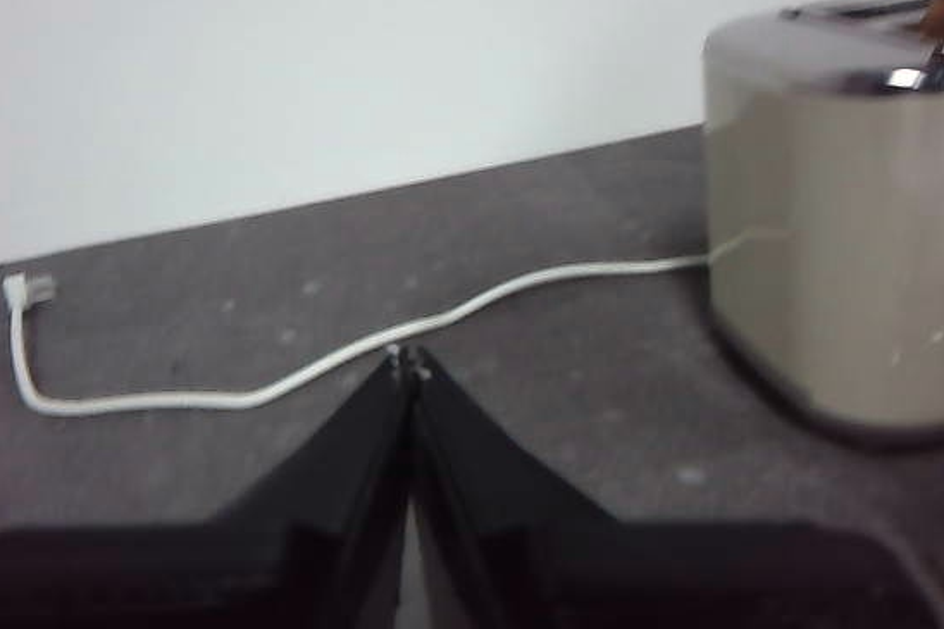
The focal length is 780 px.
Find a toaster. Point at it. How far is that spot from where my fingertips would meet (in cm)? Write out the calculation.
Where the fingertips would meet: pixel (415, 404), depth: about 12.3 cm
Toaster: pixel (827, 93), depth: about 29.8 cm
Forward = object depth - fingertip depth = 29.8 - 12.3 = 17.5 cm
Right of the fingertips: about 15.7 cm
Down from the fingertips: about -7.6 cm
Distance = sqrt(forward^2 + right^2 + down^2) = sqrt(17.5^2 + 15.7^2 + (-7.6)^2) = 24.7 cm
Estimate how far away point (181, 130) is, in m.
0.75
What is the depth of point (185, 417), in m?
0.47
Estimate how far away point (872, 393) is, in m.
0.33
